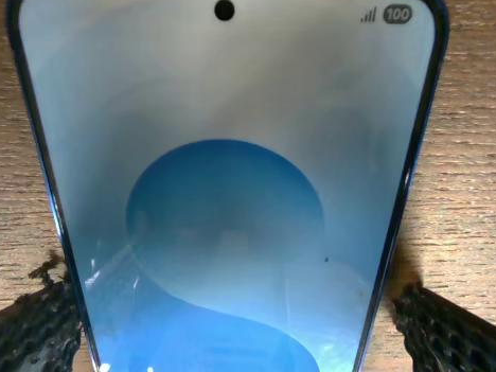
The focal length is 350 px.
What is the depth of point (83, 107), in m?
0.065
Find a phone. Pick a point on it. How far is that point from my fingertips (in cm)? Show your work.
Where the fingertips would meet: pixel (244, 303), depth: about 9.5 cm
Phone: pixel (228, 105), depth: about 6.6 cm
Ahead = object depth - fingertip depth = 6.6 - 9.5 = -2.9 cm
Right of the fingertips: about -0.3 cm
Down from the fingertips: about -4.8 cm
Distance = sqrt(ahead^2 + right^2 + down^2) = sqrt((-2.9)^2 + (-0.3)^2 + (-4.8)^2) = 5.6 cm
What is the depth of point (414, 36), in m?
0.063
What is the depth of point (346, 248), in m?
0.081
